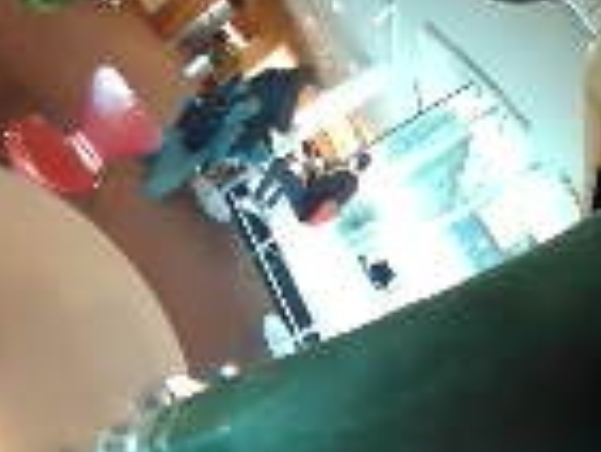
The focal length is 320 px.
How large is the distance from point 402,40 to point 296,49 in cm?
296.0

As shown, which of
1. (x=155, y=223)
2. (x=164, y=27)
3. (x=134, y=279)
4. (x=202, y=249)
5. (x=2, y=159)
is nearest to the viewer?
(x=134, y=279)

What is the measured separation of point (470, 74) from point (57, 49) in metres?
3.927

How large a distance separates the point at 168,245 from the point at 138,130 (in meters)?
1.143

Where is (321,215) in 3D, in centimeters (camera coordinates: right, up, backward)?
(19.3, 10.1, -293.8)

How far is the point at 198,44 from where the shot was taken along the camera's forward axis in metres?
6.041

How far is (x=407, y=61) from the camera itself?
13.186 feet

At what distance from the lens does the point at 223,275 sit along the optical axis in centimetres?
270.3

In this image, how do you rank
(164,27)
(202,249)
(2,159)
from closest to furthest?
(2,159)
(202,249)
(164,27)

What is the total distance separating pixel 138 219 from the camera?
2066 millimetres

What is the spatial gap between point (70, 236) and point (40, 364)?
0.980 feet

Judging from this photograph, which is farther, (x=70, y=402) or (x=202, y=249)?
(x=202, y=249)

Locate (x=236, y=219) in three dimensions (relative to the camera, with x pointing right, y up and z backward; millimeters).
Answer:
(-737, 92, -3737)

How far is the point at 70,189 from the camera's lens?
109.6cm

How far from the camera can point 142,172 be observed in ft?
8.241

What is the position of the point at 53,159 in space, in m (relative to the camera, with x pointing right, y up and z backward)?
(-0.987, 0.334, -1.098)

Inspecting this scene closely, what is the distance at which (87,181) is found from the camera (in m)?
1.219

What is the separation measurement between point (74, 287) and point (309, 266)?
10.501ft

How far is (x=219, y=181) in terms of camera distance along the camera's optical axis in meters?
3.859

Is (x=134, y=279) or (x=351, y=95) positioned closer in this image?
(x=134, y=279)

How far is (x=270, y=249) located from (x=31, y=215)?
304.9cm

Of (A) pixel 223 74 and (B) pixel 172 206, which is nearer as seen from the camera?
(B) pixel 172 206

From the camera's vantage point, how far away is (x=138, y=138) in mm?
1286
